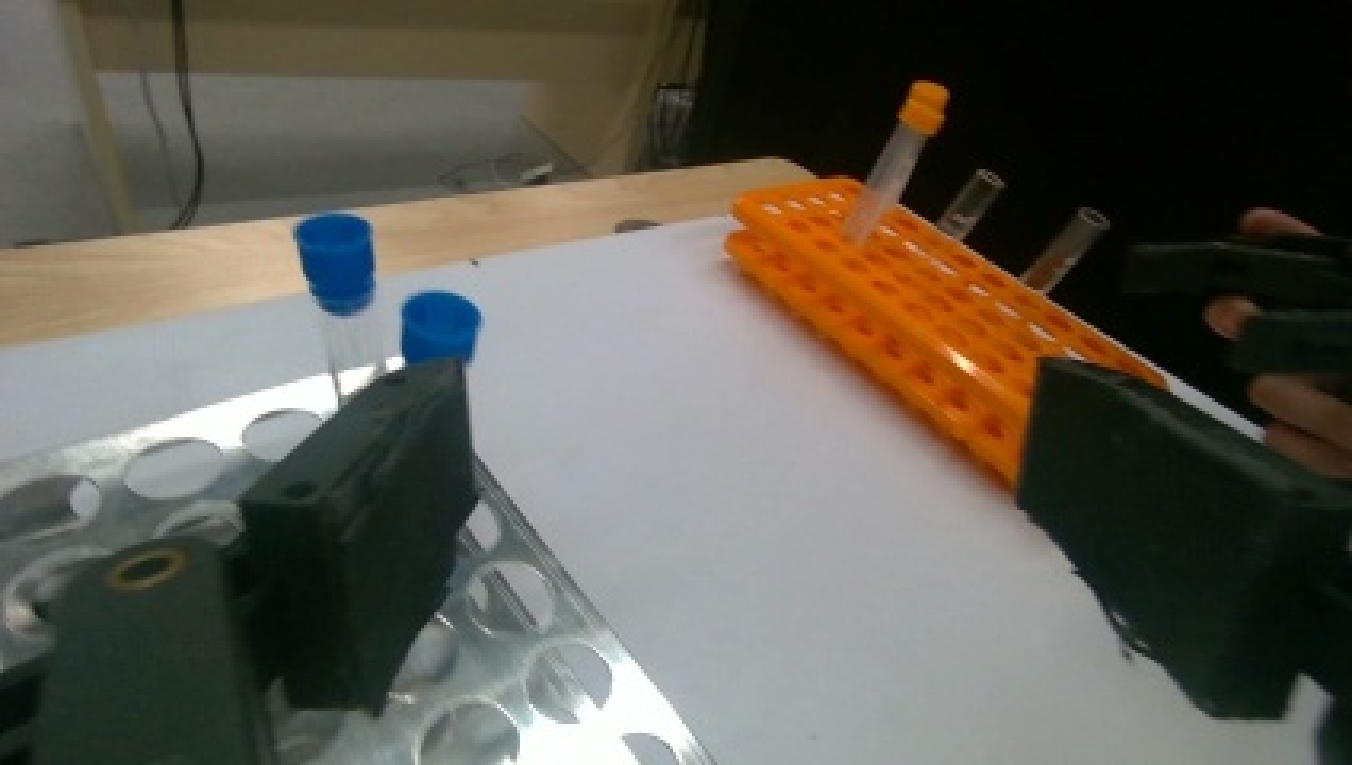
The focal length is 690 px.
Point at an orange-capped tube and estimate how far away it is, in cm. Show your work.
Position in the image: (926, 100)
Opposite edges: (858, 242), (938, 83)
Size in pixels = sqrt((938 - 858)^2 + (242 - 83)^2) = 178 px
Actual size ≈ 10.4 cm
Distance from the camera = focal length * actual size / size in pixels = 690 * 10.4 / 178 = 40.3 cm
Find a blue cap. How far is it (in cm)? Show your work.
Position in the image: (336, 231)
Opposite edges: (331, 213), (341, 315)
Size in pixels = sqrt((341 - 331)^2 + (315 - 213)^2) = 102 px
Actual size ≈ 2.3 cm
Distance from the camera = focal length * actual size / size in pixels = 690 * 2.3 / 102 = 15.6 cm
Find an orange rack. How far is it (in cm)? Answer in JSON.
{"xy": [923, 310], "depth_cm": 36.9}
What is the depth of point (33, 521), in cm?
14.0
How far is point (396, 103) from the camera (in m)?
2.079
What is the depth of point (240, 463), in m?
0.161
